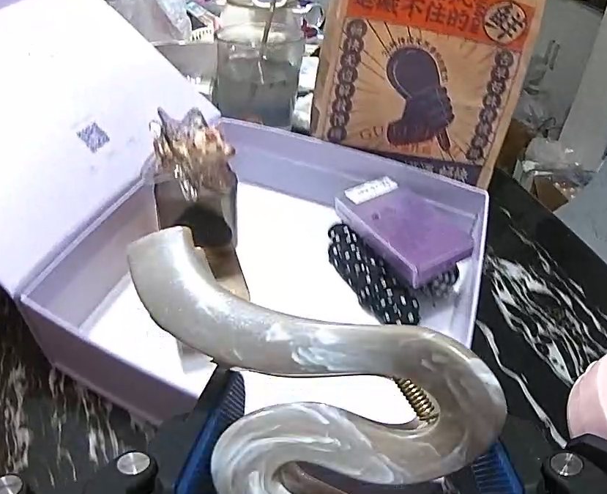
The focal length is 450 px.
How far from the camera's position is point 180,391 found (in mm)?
178

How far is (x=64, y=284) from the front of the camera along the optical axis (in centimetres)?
23.2

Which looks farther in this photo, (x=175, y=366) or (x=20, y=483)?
(x=175, y=366)

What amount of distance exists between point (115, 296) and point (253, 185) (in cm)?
15.5

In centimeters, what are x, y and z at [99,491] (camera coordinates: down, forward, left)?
(4.4, 6.7, 3.8)

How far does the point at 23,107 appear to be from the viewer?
24.2 centimetres

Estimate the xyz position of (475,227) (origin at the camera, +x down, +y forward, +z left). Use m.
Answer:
(-0.014, 0.306, -0.123)

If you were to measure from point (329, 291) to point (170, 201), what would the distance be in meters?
0.123

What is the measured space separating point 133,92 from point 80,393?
0.693ft

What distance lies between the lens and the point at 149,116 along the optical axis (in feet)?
1.000

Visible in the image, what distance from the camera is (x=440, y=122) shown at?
0.328 m

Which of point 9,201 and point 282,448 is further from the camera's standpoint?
point 9,201

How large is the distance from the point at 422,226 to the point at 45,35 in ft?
1.017

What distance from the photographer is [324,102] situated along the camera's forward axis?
32.2 centimetres

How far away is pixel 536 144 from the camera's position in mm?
1519

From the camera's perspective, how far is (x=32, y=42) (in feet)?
0.860

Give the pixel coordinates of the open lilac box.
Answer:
(113, 342)

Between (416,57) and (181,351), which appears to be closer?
(181,351)
